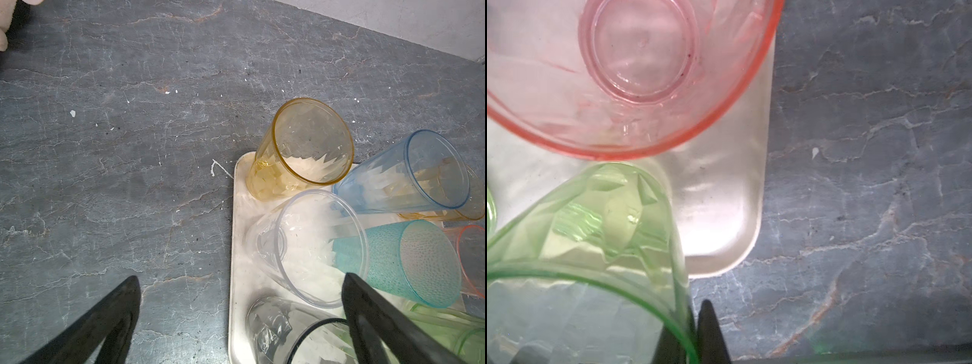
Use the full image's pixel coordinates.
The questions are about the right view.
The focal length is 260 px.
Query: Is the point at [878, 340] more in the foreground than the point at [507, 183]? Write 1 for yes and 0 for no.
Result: 0
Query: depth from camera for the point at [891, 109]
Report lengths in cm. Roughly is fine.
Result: About 18 centimetres
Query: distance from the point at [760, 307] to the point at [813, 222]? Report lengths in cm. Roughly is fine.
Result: About 7 centimetres
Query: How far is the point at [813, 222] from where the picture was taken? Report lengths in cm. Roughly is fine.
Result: About 19 centimetres
